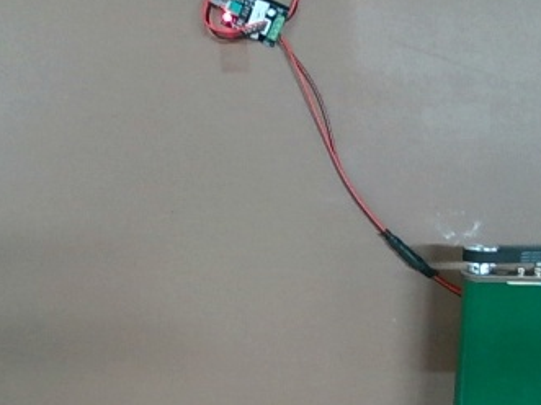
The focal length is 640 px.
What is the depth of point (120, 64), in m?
0.542
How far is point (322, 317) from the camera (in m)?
0.572
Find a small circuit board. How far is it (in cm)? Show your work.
Location: (252, 10)
Endpoints: (230, 3), (282, 29)
Size in pixels = √((282 − 230)² + (29 − 3)²) = 58 px
Actual size ≈ 4.9 cm
Distance = focal length × actual size ÷ size in pixels = 640 × 4.9 ÷ 58 = 54.1 cm
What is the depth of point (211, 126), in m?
0.549
